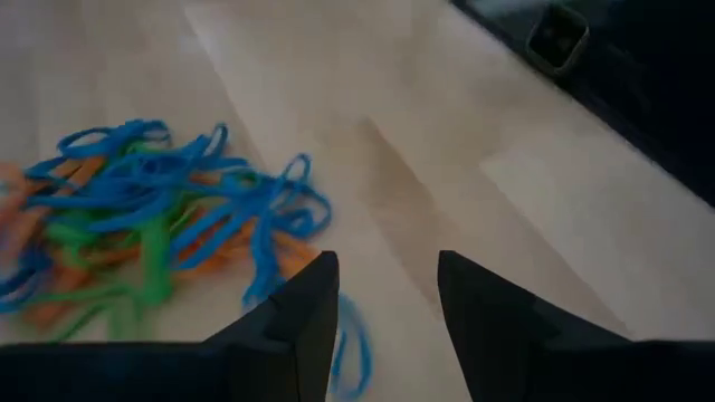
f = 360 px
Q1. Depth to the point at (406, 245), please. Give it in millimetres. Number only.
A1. 215

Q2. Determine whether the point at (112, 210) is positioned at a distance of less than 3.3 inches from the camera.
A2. no

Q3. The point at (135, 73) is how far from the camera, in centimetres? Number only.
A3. 29.4

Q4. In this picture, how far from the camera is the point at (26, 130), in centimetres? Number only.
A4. 25.3

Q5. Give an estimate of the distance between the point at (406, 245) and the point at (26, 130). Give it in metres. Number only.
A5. 0.277

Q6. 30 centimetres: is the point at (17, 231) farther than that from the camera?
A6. no

